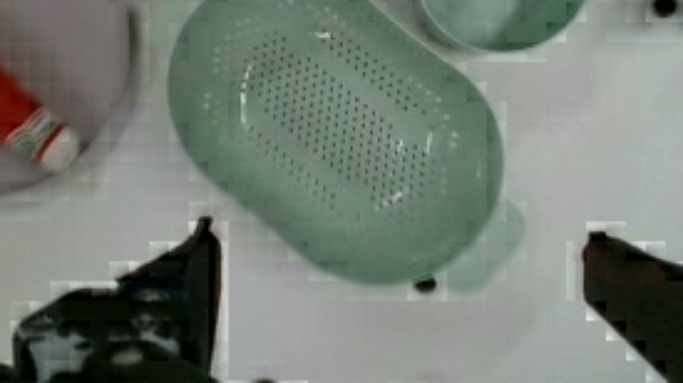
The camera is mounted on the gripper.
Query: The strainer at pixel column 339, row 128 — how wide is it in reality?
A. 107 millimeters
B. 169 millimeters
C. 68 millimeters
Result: B
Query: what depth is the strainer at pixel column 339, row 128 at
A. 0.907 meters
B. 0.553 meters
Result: B
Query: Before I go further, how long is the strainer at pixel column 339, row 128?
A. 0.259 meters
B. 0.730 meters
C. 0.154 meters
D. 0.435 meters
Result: A
